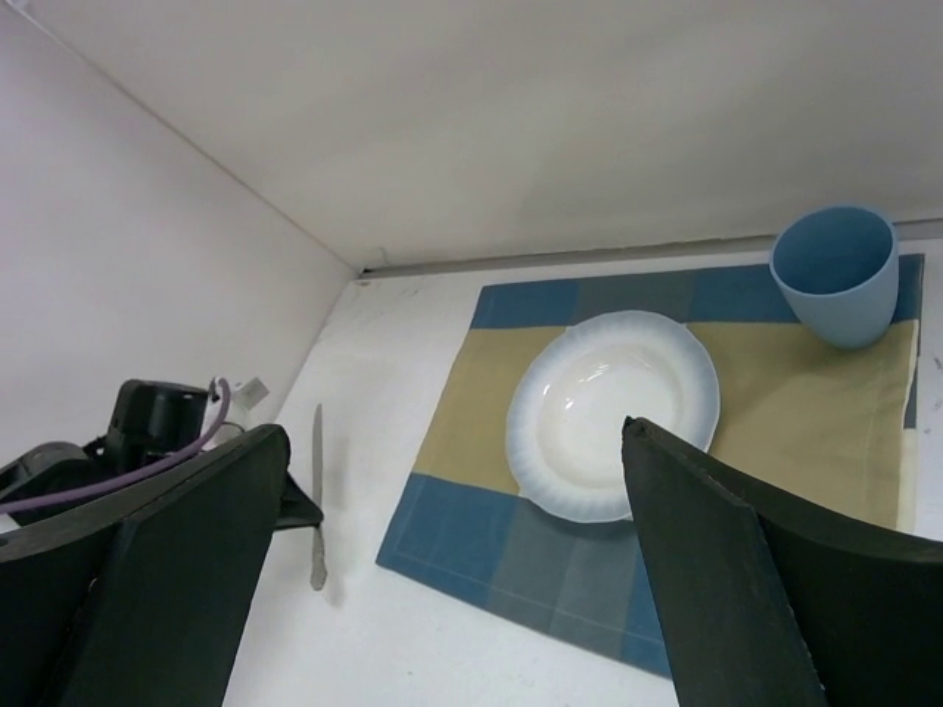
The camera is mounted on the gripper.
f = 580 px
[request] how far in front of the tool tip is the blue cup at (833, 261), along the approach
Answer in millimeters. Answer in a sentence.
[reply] The along-axis distance from the fingertips to the blue cup at (833, 261) works out to 259 mm.
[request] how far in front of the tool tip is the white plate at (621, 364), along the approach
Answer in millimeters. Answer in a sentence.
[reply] The along-axis distance from the fingertips to the white plate at (621, 364) works out to 276 mm.
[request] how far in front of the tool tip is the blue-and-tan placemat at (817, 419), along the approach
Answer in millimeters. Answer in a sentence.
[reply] The along-axis distance from the fingertips to the blue-and-tan placemat at (817, 419) works out to 168 mm.
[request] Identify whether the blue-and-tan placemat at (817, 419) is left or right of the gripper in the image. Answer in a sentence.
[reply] Horizontally, the blue-and-tan placemat at (817, 419) is offset from the gripper to the right.
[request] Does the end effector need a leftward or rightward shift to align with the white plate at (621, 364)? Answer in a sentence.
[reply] For alignment with the white plate at (621, 364), the direction of travel is right.
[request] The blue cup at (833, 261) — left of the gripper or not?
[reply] no
